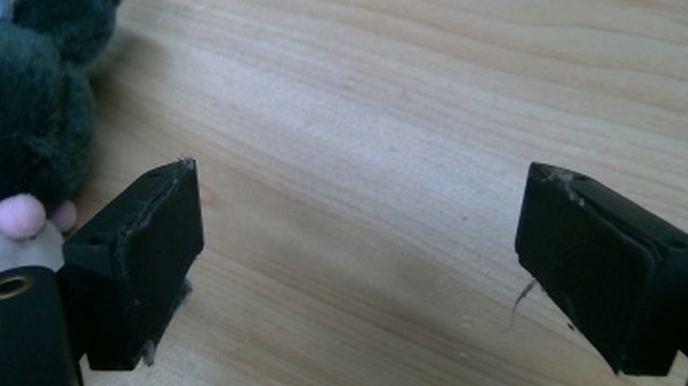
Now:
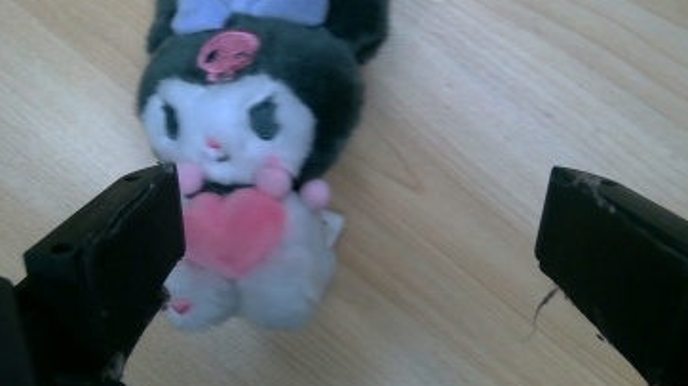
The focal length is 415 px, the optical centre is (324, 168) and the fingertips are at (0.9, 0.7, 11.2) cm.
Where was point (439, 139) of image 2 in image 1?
[230, 141]
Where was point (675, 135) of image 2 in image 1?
[488, 77]
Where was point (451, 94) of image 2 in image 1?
[233, 91]
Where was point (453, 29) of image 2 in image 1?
[222, 30]
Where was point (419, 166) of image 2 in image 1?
[210, 176]
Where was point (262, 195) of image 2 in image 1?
out of view
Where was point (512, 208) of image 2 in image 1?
[334, 197]
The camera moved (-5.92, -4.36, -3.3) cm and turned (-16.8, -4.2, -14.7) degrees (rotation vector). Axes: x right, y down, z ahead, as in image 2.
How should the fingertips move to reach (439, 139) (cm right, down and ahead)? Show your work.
Same point in image 1: (230, 141)
Lens distortion: small
Without the rotation = (230, 141) rotated by (16.8, 4.2, 14.7) degrees = (282, -6)
Disparity in x = 282 - 439 = -157 px
Pixels from centre = 282 - 324 = -42 px
Depth = (focal length * move right - pixels from centre * move ahead) / disparity = (415 * (-5.92) - (-42) * (-3.3)) / (-157) = (-2456.8 - 138.6) / (-157) = -2595.4 / (-157) = 16.5 cm
Right of the camera = (x - centre x) * depth / focal length = (439 - 324) * 16.5 / 415 = 4.6 cm
Down from the camera = (y - centre y) * depth / focal length = (139 - 168) * 16.5 / 415 = -1.2 cm
Offset = (right, down, depth) - fingertips = (4.6, -1.2, 16.5) - (0.9, 0.7, 11.2) = (3.7, -1.9, 5.3) cm
Would the fingertips close on that exact spot? no
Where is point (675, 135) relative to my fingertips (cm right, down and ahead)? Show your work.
Same point in image 1: (488, 77)
Lens distortion: small
Without the rotation = (488, 77) rotated by (16.8, 4.2, 14.7) degrees = (581, -10)
Disparity in y = -10 - 135 = -145 px
Pixels from centre = -10 - 168 = -178 px
Depth = (focal length * move down - pixels from centre * move ahead) / disparity = (415 * (-4.36) - (-178) * (-3.3)) / (-145) = (-1809.4 - 587.4) / (-145) = -2396.8 / (-145) = 16.5 cm
Right of the camera ~ 14.1 cm
Down from the camera ~ -1.3 cm
Offset = (right, down, depth) - fingertips = (14.1, -1.3, 16.5) - (0.9, 0.7, 11.2) = (13.2, -2.0, 5.3) cm
Would the fingertips close on that exact spot? no
